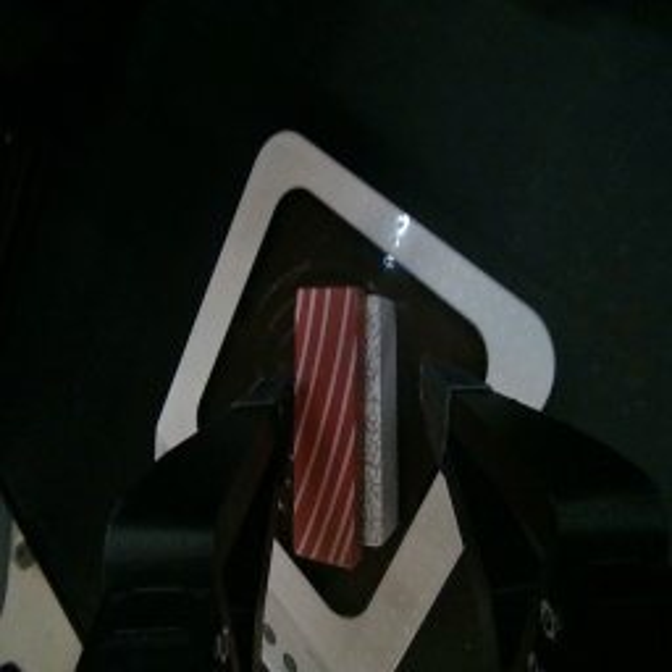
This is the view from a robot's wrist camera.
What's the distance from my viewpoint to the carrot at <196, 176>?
not in the image
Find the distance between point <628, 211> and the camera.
179mm
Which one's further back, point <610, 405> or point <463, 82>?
point <463, 82>
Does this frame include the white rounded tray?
yes
